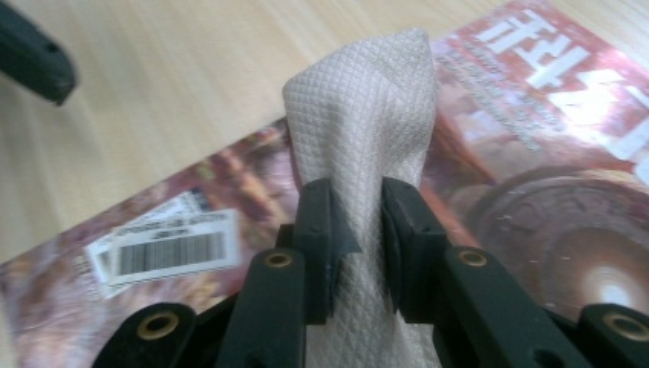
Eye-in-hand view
* **the barcode label @ 179,246_width:** 18 millimeters
* **length (the barcode label @ 179,246):** 39 millimeters
* **the barcode label @ 179,246 distance from viewpoint:** 107 millimeters
